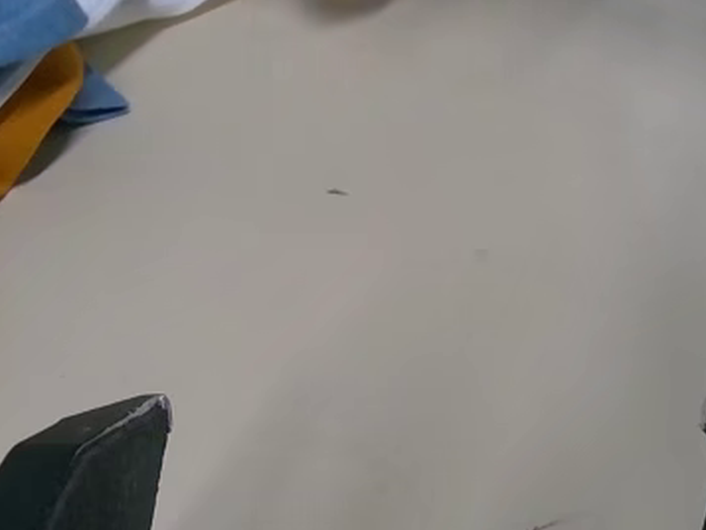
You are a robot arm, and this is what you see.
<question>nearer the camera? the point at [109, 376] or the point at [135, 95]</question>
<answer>the point at [109, 376]</answer>
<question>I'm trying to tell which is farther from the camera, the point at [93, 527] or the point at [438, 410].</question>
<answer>the point at [438, 410]</answer>
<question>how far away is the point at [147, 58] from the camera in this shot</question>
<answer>14.6 inches</answer>
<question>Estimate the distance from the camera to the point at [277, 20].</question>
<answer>16.2 inches</answer>
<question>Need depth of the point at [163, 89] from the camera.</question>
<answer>13.8 inches</answer>
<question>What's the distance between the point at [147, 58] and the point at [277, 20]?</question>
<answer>3.0 inches</answer>
